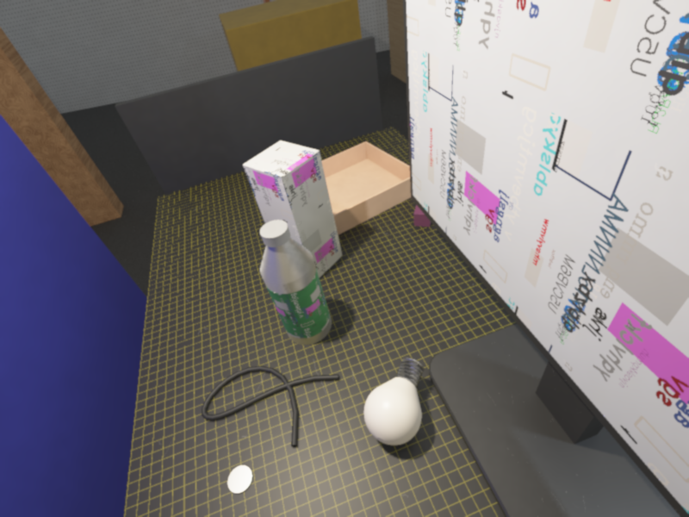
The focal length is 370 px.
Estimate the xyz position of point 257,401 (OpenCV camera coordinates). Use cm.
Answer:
(-10.4, 17.0, 43.9)

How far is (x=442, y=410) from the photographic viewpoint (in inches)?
15.77

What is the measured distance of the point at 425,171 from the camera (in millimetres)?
455

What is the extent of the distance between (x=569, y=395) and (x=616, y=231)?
0.185m

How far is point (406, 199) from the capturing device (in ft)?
2.248

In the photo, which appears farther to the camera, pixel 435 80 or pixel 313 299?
pixel 313 299

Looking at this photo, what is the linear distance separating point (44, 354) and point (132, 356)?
10.52 inches

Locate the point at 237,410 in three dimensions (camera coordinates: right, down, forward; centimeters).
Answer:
(-12.5, 17.7, 43.2)

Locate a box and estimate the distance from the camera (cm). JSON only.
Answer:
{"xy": [296, 198], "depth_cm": 47.4}

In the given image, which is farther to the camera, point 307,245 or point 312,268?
point 307,245

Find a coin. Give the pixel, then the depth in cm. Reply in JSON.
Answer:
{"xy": [239, 479], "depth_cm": 38.0}

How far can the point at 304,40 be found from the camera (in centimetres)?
166.2

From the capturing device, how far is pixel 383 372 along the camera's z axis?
0.443m

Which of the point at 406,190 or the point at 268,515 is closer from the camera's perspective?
the point at 268,515

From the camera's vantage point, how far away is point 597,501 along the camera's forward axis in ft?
1.037

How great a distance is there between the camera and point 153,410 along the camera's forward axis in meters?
0.454

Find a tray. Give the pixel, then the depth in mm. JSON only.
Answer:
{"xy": [363, 182], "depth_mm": 746}

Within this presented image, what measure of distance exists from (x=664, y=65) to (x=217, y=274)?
0.585m

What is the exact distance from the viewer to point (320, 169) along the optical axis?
0.490 meters

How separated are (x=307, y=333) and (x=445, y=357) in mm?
170
